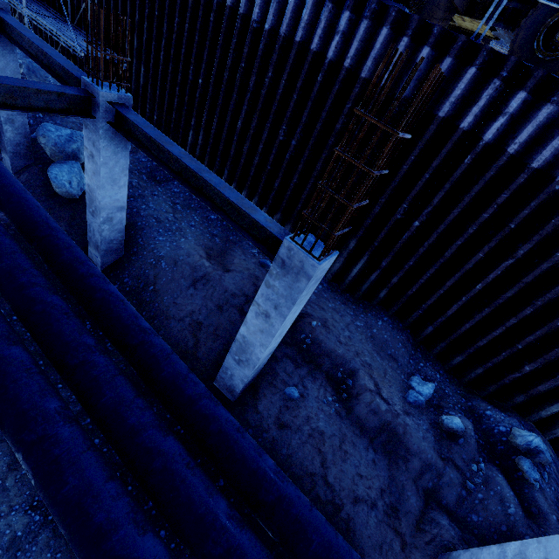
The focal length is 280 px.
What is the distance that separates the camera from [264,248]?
425 centimetres

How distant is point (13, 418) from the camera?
3.57m

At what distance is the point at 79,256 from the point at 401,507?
8026 mm

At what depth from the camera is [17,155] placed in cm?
867

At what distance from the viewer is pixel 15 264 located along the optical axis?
5.02 meters

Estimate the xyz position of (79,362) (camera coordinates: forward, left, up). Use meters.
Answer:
(4.30, 3.07, -1.27)

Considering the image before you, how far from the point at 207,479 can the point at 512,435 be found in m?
6.62

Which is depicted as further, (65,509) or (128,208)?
(128,208)

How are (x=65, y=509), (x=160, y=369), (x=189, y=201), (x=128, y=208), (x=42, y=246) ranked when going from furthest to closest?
(x=189, y=201) → (x=128, y=208) → (x=42, y=246) → (x=160, y=369) → (x=65, y=509)

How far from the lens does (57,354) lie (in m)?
4.35

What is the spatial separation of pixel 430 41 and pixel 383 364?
6984 mm

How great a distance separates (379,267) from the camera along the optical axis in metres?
7.70

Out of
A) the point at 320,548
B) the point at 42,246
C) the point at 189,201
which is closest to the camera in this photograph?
the point at 320,548

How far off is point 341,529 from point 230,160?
9.91 metres

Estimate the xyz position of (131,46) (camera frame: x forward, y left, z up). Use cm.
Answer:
(1027, 544, 856)

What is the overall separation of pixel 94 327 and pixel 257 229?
5.43 m

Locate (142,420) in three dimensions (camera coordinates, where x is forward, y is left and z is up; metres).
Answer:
(4.05, 1.98, -2.05)

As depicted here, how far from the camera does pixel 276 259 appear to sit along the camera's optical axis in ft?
12.9

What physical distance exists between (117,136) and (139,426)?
538cm

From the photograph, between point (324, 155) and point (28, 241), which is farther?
point (324, 155)

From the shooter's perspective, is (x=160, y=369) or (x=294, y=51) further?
(x=294, y=51)

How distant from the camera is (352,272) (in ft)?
26.9

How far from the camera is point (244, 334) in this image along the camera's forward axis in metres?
4.91
